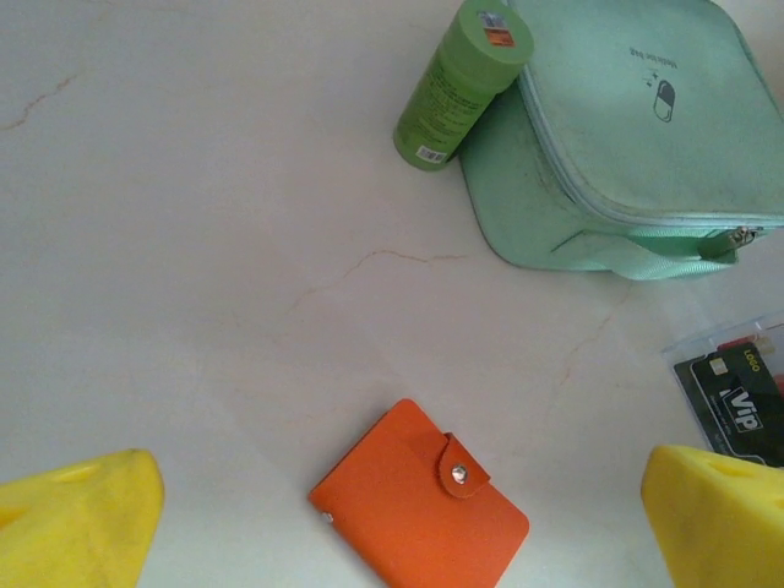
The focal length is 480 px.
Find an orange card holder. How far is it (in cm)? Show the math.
Location: (409, 499)
Edges: (372, 567), (476, 463)
Apparent size = √((476 − 372)² + (567 − 463)²) = 147 px
Actual size ≈ 7.6 cm
Depth = focal length × actual size / apparent size = 480 × 7.6 / 147 = 24.8 cm
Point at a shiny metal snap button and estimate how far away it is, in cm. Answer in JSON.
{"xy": [458, 472], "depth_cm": 26.1}
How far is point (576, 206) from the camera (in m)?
0.28
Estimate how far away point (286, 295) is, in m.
0.28
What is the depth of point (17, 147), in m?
0.26
